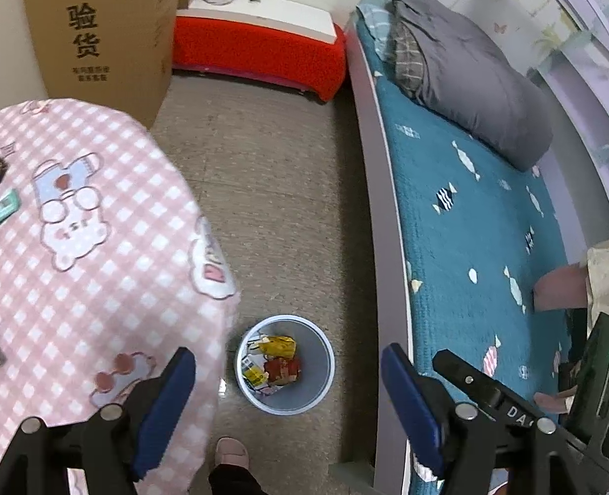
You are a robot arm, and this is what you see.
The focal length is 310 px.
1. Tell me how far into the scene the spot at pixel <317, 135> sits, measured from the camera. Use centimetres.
133.6 cm
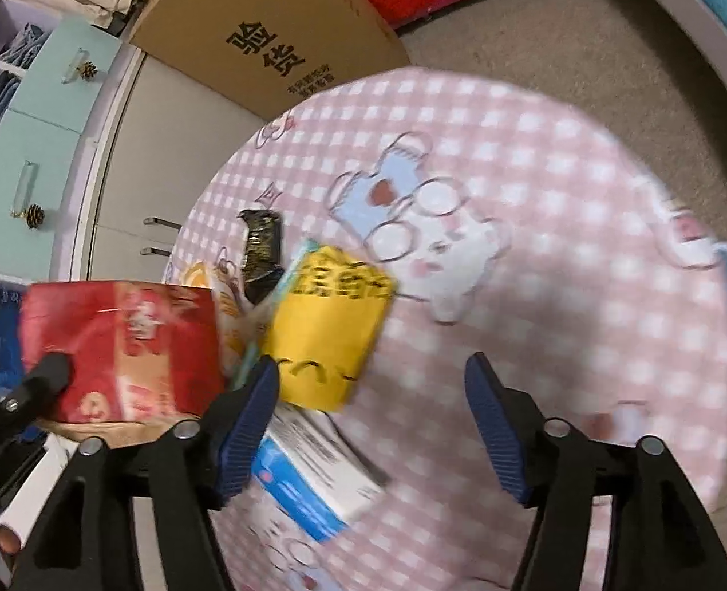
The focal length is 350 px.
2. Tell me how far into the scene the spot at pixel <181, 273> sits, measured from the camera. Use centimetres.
37.1 cm
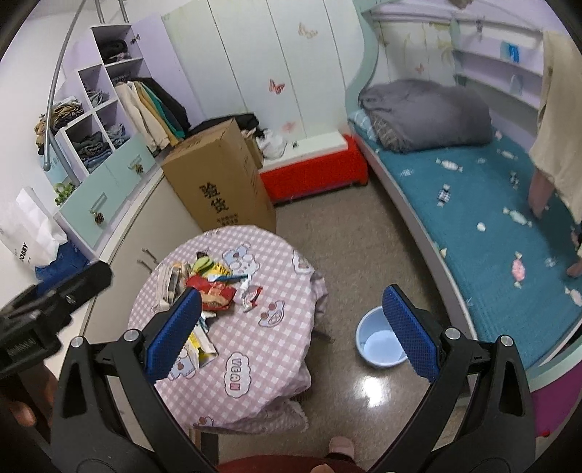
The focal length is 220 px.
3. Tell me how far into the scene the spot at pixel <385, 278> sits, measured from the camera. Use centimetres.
113.3 cm
